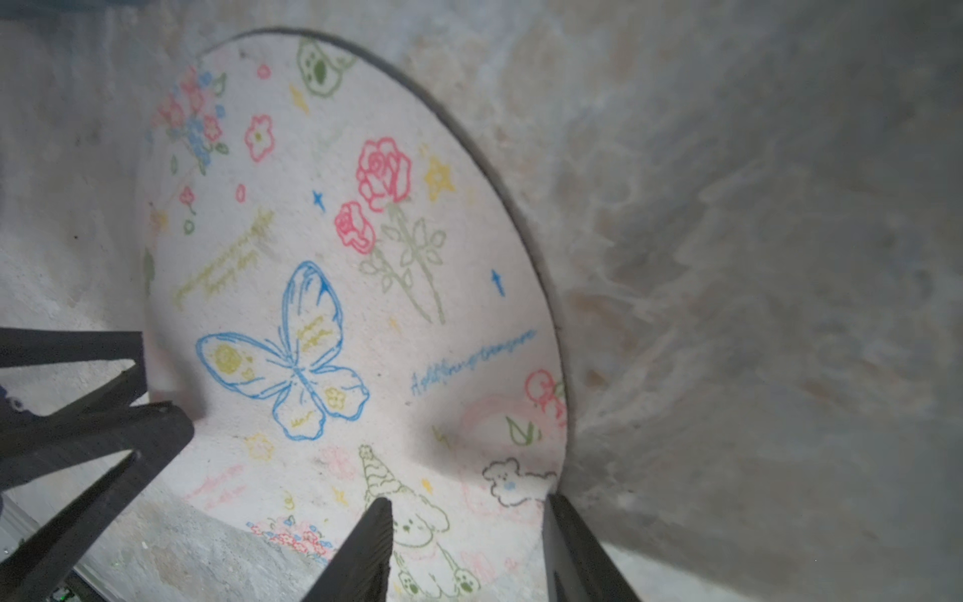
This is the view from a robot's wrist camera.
horizontal and vertical end effector correction for the pale coaster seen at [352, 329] ... Left: 37 millimeters, up: 37 millimeters
remaining fingertip advance to the pale coaster ... 27 millimeters
